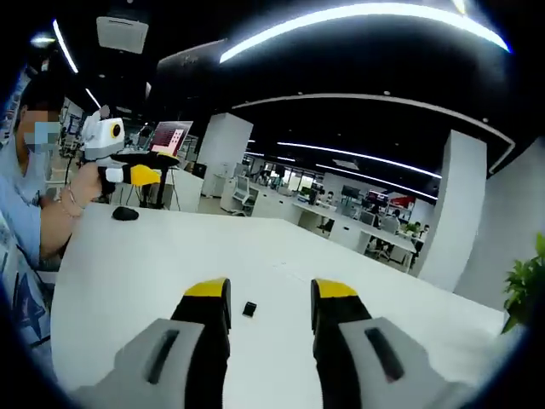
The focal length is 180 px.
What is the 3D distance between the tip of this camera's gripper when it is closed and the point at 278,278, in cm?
34.6

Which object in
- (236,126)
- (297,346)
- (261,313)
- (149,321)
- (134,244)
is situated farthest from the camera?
(236,126)

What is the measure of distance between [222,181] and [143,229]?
3814mm

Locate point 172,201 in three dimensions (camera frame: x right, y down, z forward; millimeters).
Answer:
(-1258, -14, 2014)

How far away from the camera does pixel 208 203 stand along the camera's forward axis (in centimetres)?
383.5

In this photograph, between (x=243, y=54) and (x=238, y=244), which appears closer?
(x=238, y=244)

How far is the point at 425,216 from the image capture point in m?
3.206

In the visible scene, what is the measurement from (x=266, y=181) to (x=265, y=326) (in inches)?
162.02

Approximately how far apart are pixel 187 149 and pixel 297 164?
114.89 inches

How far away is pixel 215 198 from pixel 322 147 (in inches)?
112.17

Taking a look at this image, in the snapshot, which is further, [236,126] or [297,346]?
[236,126]

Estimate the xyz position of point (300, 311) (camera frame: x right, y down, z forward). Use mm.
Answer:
(58, 227, 322)

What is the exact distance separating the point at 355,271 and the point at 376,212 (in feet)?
12.473

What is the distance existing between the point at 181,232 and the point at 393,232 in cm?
399.7

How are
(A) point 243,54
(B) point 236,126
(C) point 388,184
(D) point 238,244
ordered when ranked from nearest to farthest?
(D) point 238,244
(A) point 243,54
(C) point 388,184
(B) point 236,126

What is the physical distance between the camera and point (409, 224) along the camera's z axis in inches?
134.45

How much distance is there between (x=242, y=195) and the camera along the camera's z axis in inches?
134.97

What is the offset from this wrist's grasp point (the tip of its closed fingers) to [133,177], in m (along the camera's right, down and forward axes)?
(-0.196, -0.089, 0.057)

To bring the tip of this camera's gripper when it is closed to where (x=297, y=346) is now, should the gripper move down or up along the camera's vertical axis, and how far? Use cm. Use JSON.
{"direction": "down", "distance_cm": 17.9}

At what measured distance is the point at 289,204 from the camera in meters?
2.738

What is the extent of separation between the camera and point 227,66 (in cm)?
229.8

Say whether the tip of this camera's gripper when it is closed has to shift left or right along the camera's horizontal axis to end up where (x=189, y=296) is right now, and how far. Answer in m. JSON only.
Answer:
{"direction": "left", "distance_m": 0.057}

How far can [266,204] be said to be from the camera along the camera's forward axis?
2.983m

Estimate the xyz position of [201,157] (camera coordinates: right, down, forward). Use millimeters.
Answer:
(-1811, -1158, 4229)

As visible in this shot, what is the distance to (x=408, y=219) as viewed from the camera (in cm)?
343.4

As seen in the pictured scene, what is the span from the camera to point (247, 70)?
7.610 ft

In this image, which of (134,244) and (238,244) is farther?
(238,244)
